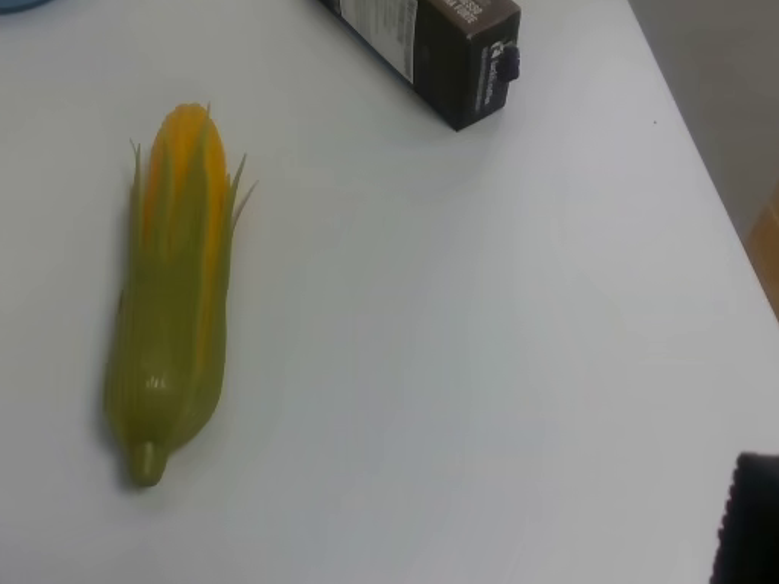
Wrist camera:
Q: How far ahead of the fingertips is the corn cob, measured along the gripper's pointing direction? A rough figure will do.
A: ~25 cm
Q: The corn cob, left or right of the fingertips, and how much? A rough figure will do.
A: left by 7 cm
